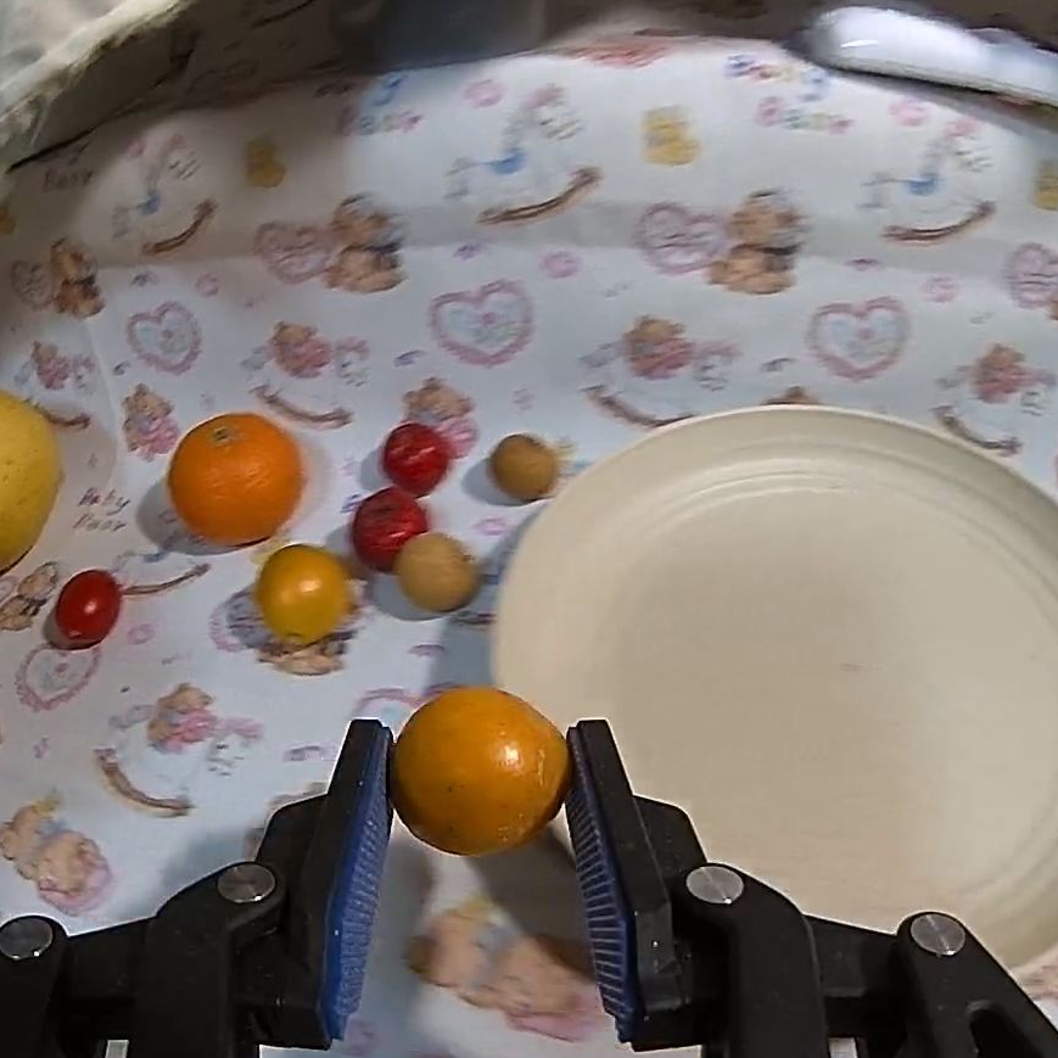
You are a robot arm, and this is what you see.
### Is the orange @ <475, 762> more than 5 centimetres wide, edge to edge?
No

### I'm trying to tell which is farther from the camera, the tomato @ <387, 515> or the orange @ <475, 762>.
tomato

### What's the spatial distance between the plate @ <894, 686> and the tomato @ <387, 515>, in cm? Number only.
16.0

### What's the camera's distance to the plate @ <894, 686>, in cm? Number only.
18.1

